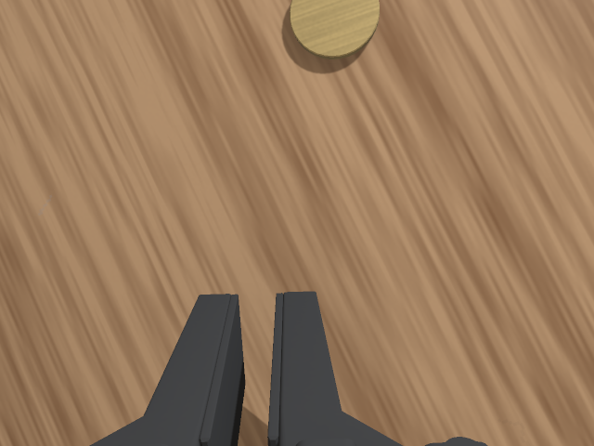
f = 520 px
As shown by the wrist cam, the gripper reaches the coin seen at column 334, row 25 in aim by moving up.
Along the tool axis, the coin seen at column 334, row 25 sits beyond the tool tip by 3.3 cm.
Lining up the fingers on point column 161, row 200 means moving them 2.3 cm to the left and 1.9 cm up.
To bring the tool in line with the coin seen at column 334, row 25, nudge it right.
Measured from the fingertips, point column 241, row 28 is 6.7 cm away.
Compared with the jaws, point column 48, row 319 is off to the left.
